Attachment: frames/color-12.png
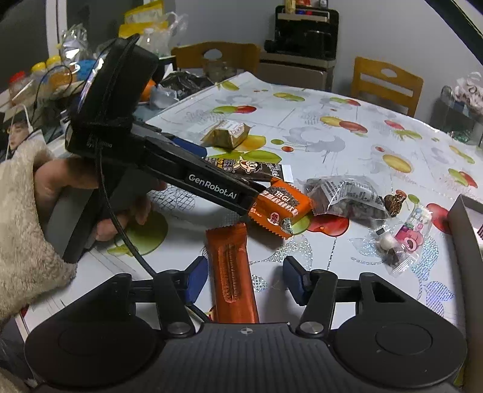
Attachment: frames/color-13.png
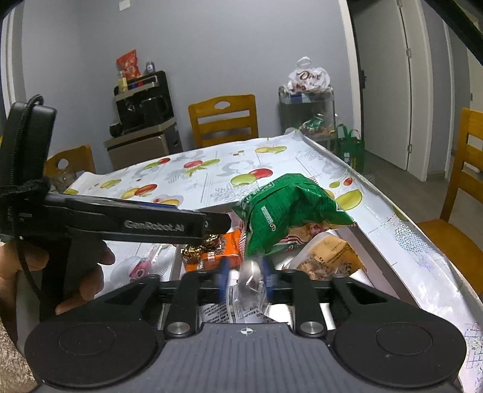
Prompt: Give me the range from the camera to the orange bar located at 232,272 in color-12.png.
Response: 138 mm

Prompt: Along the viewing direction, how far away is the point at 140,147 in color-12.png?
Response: 129 mm

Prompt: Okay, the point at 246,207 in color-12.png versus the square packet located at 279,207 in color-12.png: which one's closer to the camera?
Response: the point at 246,207 in color-12.png

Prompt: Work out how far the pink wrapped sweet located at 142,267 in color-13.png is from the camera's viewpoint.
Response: 264 mm

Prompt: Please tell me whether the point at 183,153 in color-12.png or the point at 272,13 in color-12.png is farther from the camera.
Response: the point at 272,13 in color-12.png

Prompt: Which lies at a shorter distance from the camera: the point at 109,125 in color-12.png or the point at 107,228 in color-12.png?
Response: the point at 109,125 in color-12.png

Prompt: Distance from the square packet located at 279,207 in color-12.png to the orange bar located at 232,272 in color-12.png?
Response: 74 mm

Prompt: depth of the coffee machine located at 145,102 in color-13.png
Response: 1216 mm

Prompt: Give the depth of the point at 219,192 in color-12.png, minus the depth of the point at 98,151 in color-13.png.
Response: -1337 mm

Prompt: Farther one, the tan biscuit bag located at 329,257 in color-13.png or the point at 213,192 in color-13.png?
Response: the point at 213,192 in color-13.png

